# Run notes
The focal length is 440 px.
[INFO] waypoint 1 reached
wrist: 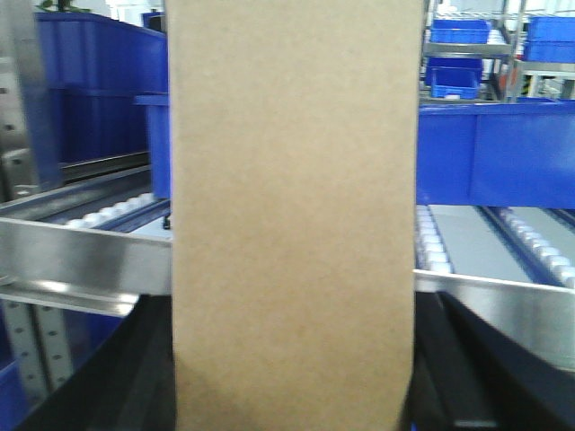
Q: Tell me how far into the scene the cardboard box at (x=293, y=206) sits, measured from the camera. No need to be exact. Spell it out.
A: eighty-six millimetres
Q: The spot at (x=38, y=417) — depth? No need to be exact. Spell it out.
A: sixty-five millimetres
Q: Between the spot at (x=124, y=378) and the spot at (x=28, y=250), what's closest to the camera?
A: the spot at (x=124, y=378)
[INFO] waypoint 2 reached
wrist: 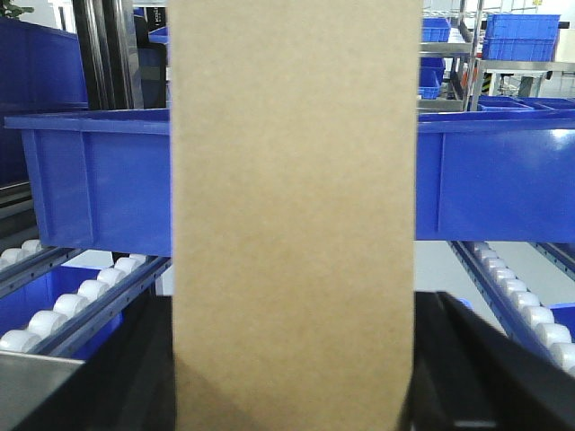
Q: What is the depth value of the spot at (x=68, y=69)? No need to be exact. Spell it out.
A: nine hundred thirty-six millimetres
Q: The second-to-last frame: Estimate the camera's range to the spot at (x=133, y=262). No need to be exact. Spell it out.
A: four hundred eighty-two millimetres
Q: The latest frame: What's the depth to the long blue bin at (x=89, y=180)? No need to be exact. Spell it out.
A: five hundred fifty-eight millimetres
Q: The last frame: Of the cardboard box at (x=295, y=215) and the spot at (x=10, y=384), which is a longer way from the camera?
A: the spot at (x=10, y=384)
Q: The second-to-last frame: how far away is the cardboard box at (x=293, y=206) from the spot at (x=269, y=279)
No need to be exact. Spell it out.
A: fifteen millimetres
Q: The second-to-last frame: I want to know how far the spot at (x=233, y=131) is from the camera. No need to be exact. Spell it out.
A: eighty-five millimetres
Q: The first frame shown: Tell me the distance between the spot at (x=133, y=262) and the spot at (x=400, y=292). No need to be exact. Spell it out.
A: four hundred forty millimetres
